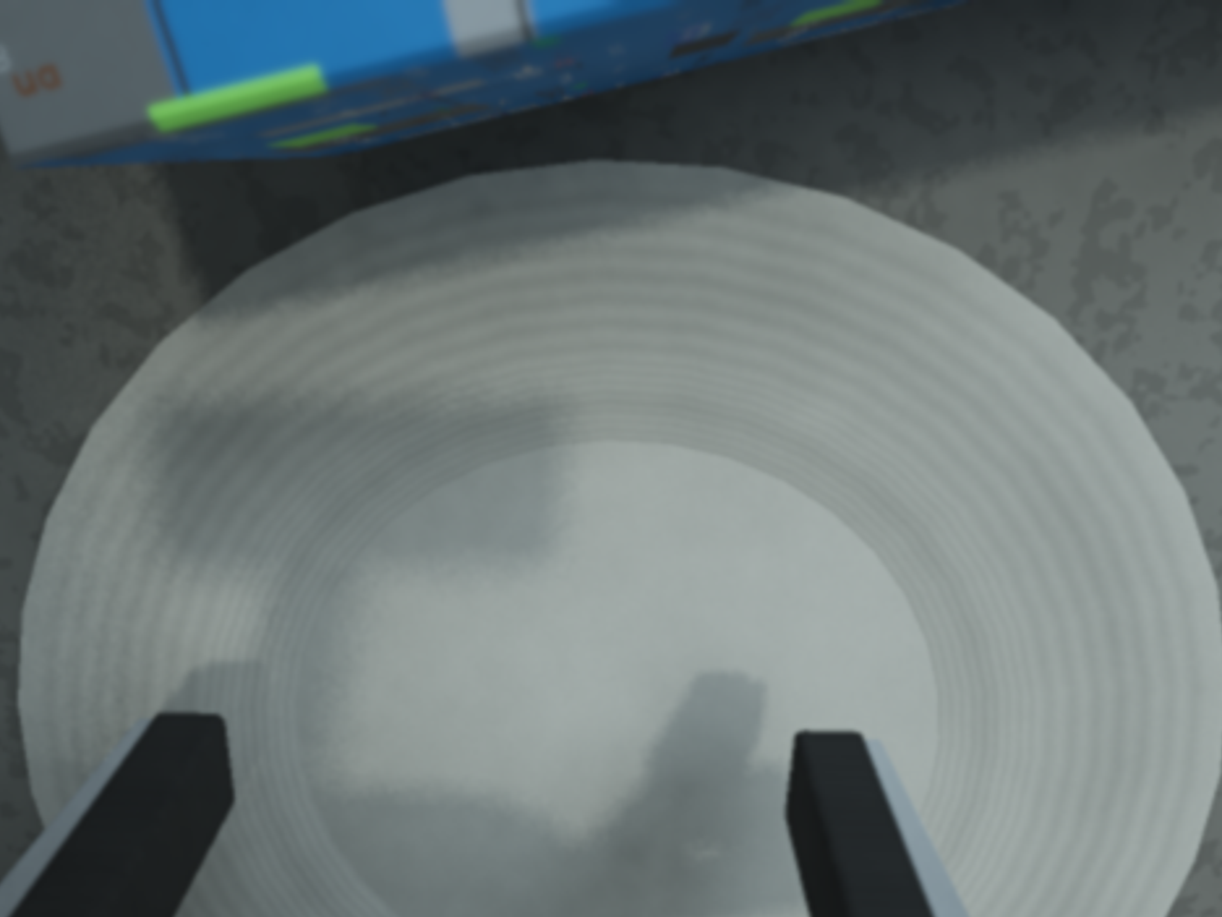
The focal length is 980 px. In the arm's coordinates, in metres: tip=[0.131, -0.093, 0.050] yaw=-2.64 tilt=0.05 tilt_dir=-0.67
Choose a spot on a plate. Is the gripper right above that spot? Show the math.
Plate: pixel (630, 573)
Where the gripper would land: (537, 624)
Gap right in the picture ≈ 0.016 m
Gap up in the picture ≈ 0.011 m
Picture right, in the arm's axes = (cos(yaw), sin(yaw)) = (cos(-2.64), sin(-2.64)) = (-0.877, -0.481)
Picture up, in the arm's axes = (-sin(yaw), cos(yaw)) = (0.481, -0.877)
Move = gap right × picture right + gap up × picture up = 0.016 × (-0.877, -0.481) + 0.011 × (0.481, -0.877) = (-0.009, -0.017) m
New position = tip + move = (0.131, -0.093) + (-0.009, -0.017) = (0.122, -0.110) m
Length of the move = √((-0.009)² + (-0.017)²) = 0.019 m
Lined up (within 0.02 m)? 0.019 < 0.02, so yes
